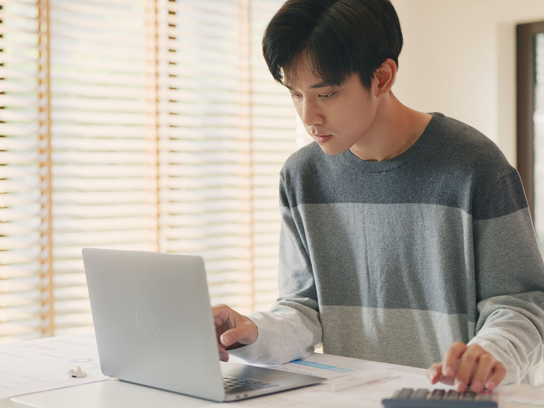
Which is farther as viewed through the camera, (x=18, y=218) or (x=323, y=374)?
(x=18, y=218)

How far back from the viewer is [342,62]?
4.00 ft

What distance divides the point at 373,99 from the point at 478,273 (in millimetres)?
374

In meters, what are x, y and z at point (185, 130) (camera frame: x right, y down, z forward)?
(-0.30, -0.26, 2.45)

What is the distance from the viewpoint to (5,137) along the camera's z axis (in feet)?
6.75

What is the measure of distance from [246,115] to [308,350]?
1421 millimetres

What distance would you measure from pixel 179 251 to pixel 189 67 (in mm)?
650

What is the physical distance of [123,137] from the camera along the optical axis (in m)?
2.28

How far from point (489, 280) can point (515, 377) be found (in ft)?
0.88

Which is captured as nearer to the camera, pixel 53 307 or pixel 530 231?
pixel 530 231

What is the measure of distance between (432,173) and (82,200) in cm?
123

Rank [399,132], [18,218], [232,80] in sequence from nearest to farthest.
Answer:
[399,132] < [18,218] < [232,80]

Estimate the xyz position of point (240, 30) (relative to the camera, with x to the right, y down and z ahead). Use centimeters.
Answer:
(-12, -64, 259)

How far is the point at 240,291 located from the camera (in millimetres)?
2629

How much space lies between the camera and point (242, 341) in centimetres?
116

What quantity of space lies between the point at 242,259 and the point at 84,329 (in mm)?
674

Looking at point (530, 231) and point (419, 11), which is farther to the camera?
point (419, 11)

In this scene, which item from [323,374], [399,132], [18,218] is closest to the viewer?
[323,374]

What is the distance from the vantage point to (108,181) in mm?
2265

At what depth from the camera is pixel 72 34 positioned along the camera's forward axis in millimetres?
2168

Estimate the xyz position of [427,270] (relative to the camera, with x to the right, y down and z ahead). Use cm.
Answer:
(30, 13, 138)

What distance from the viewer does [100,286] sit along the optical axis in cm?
108

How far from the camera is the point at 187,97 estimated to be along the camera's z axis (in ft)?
8.00
